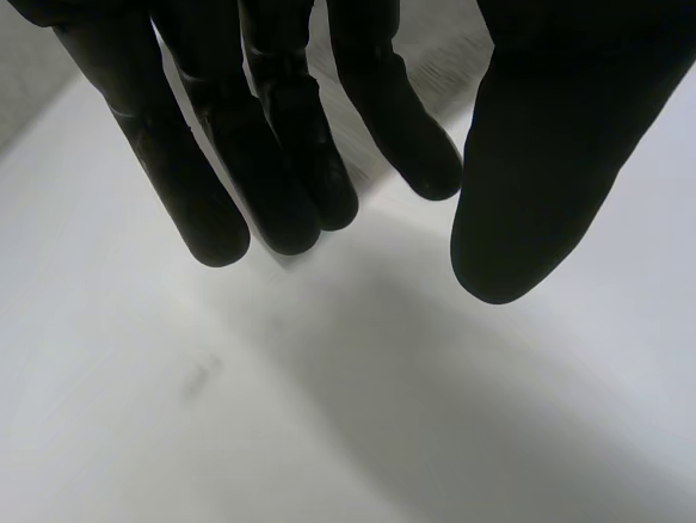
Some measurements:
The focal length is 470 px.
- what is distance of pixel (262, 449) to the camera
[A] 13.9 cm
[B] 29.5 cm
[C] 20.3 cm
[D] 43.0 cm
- C
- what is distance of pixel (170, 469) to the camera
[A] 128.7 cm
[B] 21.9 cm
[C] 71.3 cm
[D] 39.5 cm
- B
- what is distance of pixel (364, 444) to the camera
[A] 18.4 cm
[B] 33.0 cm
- A
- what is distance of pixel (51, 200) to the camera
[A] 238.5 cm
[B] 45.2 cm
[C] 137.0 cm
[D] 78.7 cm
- B
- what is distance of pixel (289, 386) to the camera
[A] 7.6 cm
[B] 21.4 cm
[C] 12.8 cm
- B
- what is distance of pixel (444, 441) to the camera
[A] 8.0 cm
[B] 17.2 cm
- B
